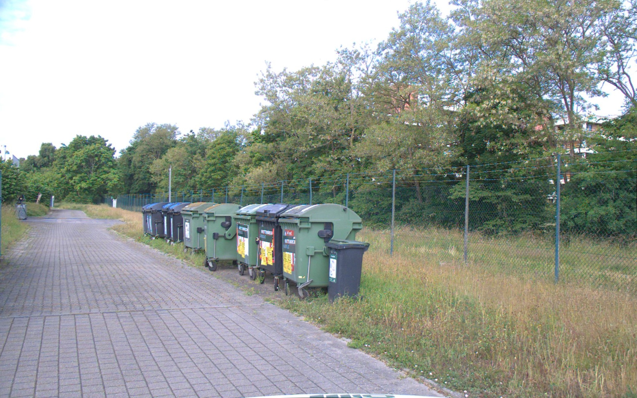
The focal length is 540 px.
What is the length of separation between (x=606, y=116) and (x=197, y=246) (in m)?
17.6

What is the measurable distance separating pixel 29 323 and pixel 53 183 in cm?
7827

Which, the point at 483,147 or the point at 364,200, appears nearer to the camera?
the point at 483,147

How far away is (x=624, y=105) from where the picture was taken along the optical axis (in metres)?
21.5

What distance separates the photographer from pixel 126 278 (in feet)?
31.9

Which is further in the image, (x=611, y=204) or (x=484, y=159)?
(x=484, y=159)

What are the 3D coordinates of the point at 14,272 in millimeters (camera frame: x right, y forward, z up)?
(-6075, 10531, -1446)

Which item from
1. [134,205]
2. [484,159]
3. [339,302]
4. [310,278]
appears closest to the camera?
[339,302]

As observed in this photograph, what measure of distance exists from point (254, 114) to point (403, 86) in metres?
20.1

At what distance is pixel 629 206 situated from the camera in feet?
69.6

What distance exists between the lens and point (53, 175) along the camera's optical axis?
254ft

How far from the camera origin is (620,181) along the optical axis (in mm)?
21886

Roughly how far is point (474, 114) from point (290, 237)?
1961 centimetres

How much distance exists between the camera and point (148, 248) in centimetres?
1818

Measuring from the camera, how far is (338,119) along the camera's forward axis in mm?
42825

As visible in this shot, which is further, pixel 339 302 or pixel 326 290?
pixel 326 290

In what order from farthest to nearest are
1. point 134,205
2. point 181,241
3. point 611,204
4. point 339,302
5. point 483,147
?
point 134,205 > point 483,147 > point 611,204 > point 181,241 > point 339,302

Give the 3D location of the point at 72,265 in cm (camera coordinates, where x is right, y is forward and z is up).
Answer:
(-564, 1201, -149)

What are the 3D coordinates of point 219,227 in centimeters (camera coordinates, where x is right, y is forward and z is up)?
(-228, 1175, -66)

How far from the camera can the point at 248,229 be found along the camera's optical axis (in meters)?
10.5

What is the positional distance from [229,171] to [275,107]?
2192 cm

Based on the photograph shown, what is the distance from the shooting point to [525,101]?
25355mm

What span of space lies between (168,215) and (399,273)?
36.0 ft
